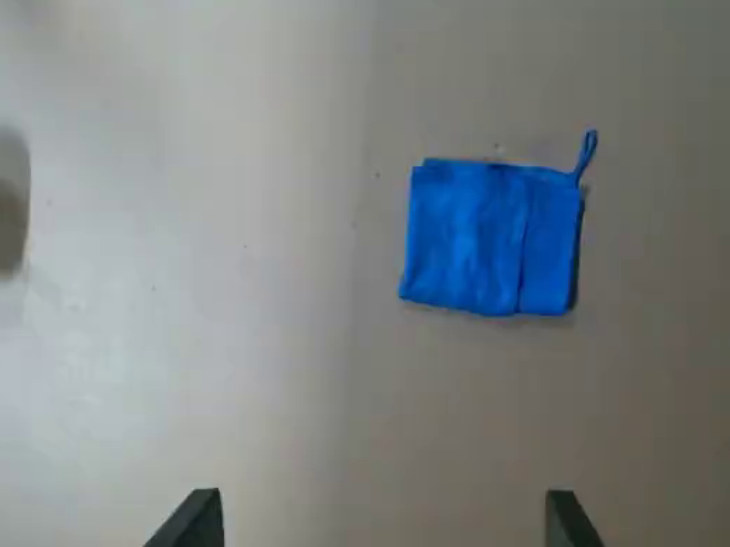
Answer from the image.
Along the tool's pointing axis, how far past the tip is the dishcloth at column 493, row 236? ~40.9 cm
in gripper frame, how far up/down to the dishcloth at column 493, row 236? up by 7.7 cm
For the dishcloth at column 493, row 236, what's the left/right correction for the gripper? right by 8.4 cm
